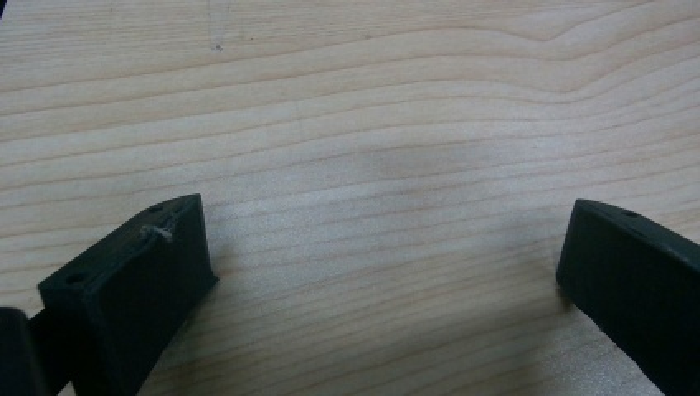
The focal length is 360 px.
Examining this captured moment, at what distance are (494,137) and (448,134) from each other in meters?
0.01

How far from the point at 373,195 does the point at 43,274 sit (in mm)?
94

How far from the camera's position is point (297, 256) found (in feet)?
0.33

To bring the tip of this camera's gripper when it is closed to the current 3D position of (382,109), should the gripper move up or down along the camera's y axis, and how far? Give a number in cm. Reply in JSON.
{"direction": "up", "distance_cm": 3.7}

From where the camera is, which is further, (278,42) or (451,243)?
(278,42)

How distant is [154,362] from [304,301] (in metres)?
0.04

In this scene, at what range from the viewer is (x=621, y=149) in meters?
0.11

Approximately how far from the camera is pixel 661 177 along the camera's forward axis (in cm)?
11.0

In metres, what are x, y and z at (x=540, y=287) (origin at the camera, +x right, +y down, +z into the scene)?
(0.051, 0.024, 0.096)

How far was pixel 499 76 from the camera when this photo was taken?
126 millimetres

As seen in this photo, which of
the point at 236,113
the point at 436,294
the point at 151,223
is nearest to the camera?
the point at 151,223

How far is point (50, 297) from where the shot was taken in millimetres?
53

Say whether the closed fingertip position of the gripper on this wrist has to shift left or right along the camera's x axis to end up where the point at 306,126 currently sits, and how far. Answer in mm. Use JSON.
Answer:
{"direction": "left", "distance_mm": 24}

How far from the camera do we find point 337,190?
0.353 ft

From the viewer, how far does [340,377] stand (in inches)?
3.44

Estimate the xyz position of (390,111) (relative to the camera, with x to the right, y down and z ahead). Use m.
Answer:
(0.013, -0.029, 0.120)

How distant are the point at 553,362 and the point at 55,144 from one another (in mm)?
158

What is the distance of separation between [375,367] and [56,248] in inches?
3.68

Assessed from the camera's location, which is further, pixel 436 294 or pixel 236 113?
pixel 236 113

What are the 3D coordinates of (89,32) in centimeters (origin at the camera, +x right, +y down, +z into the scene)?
(-9.8, -6.3, 13.4)

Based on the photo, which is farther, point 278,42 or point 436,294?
point 278,42

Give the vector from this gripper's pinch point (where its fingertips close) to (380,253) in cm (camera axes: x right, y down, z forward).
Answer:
(-0.1, 0.8, -1.3)

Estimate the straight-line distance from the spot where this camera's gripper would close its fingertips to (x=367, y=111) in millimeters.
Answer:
37

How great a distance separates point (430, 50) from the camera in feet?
0.43

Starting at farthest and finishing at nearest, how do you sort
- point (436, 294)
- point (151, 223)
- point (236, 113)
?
point (236, 113), point (436, 294), point (151, 223)

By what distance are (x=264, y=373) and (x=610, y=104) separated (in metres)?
0.14

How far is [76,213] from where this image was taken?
10.4 cm
